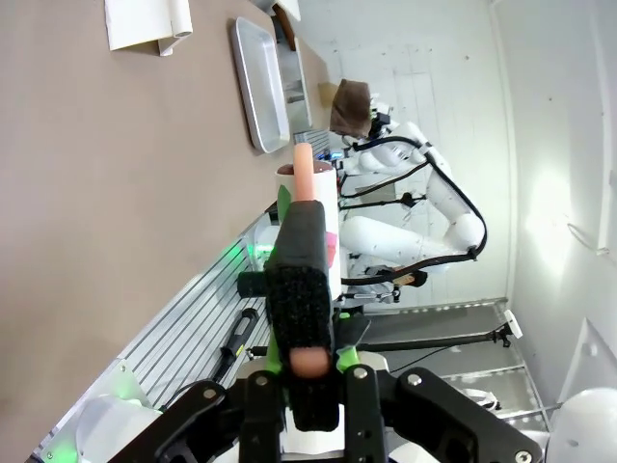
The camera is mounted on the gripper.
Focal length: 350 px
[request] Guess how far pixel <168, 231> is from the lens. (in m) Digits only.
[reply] 0.47
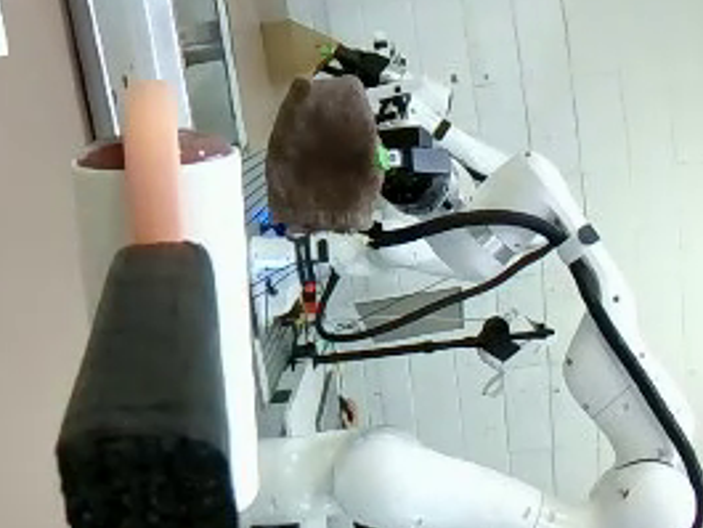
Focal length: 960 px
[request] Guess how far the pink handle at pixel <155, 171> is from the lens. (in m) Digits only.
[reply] 0.14
